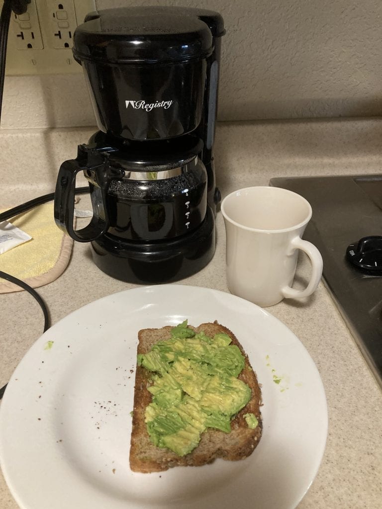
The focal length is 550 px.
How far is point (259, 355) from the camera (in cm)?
48.1
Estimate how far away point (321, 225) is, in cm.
65.3
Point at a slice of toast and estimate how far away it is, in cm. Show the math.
Location: (210, 436)
Edge pixels: (134, 401), (260, 435)
Apparent span = sqrt((260 - 134)^2 + (435 - 401)^2) = 131 px
True span: about 10.1 cm
Distance = focal length * true span / apparent span = 550 * 10.1 / 131 = 42.4 cm
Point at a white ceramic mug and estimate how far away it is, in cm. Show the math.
Location: (267, 244)
Edge pixels: (259, 186), (274, 303)
Apparent span = sqrt((274 - 259)^2 + (303 - 186)^2) = 118 px
True span: about 11.4 cm
Distance = focal length * true span / apparent span = 550 * 11.4 / 118 = 53.1 cm
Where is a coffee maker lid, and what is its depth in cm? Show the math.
Location: (147, 35)
Edge pixels: (73, 40), (224, 29)
Apparent span = sqrt((224 - 73)^2 + (40 - 29)^2) = 151 px
True span: about 12.4 cm
Distance = focal length * true span / apparent span = 550 * 12.4 / 151 = 45.2 cm
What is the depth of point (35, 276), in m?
0.57
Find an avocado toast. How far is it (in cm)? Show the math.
Location: (217, 410)
Edge pixels: (183, 465), (205, 323)
Apparent span = sqrt((205 - 183)^2 + (465 - 323)^2) = 144 px
True span: about 11.5 cm
Distance = focal length * true span / apparent span = 550 * 11.5 / 144 = 43.9 cm
